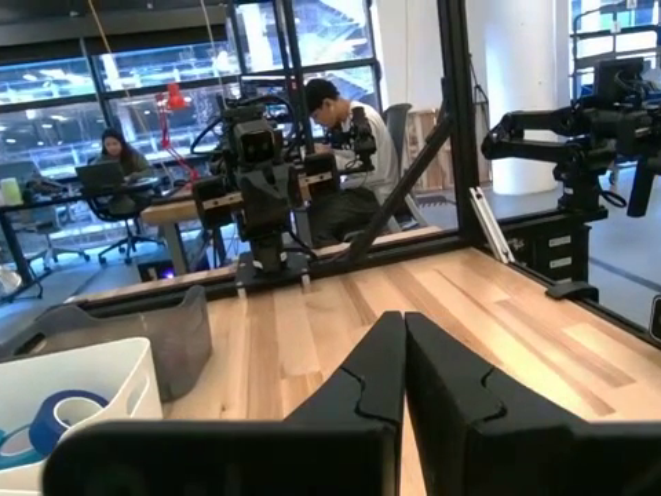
Please compute the straight-line distance between the spot at pixel (80, 93) and the spot at pixel (32, 58). Answer in feet.
Approx. 1.4 feet.
From where this photo was taken, how far away is the spot at pixel (22, 313) in feet?
Approx. 11.1 feet.
From where this photo was taken, how far away is the spot at pixel (522, 192) in feet?
Approx. 13.3 feet.
Pick the nearer of the spot at pixel (223, 441) and the spot at pixel (32, 58).
The spot at pixel (223, 441).
Taking the spot at pixel (607, 389) as the closer one, how much farther is the spot at pixel (35, 214) in feet?
Approx. 11.8 feet.
What is the distance between the camera and the spot at pixel (80, 93) in feet?
Approx. 13.0 feet.
